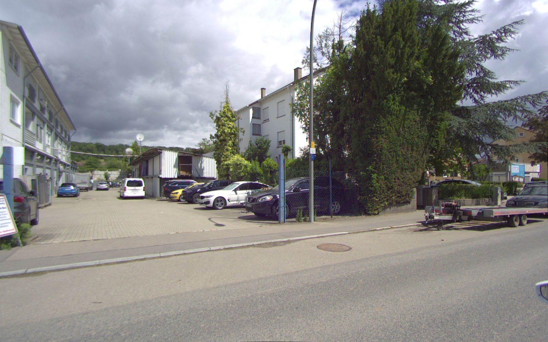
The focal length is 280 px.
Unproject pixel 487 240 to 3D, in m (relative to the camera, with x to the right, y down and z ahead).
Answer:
(5.24, 1.60, 6.97)

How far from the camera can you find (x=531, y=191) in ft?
42.5

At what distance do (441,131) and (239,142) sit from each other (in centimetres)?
2167

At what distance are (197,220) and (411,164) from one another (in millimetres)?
9553

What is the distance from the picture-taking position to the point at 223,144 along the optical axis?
26039 mm

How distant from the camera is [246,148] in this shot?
83.3 ft

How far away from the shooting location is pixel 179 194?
20.2 meters

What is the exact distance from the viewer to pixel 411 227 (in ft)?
29.5

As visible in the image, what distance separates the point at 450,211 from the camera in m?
9.00

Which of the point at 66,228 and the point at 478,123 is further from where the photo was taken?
the point at 478,123

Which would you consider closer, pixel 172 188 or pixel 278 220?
pixel 278 220

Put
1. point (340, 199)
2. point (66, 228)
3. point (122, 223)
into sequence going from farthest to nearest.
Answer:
point (340, 199)
point (122, 223)
point (66, 228)

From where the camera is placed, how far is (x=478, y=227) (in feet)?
28.5

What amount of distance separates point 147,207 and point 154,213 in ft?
12.1

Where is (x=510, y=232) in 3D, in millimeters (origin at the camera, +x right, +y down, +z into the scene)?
(6586, 1607, 7905)

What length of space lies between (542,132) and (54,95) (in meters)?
50.8

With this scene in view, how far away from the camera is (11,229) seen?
6.12 m

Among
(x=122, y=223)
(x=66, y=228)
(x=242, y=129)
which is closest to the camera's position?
(x=66, y=228)

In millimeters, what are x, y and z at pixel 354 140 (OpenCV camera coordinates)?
(3319, -1337, 11839)

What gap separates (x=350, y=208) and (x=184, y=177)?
21022 millimetres

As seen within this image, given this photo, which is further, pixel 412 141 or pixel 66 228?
pixel 412 141

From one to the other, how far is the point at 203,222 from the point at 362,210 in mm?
6681

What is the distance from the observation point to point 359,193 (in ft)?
38.8
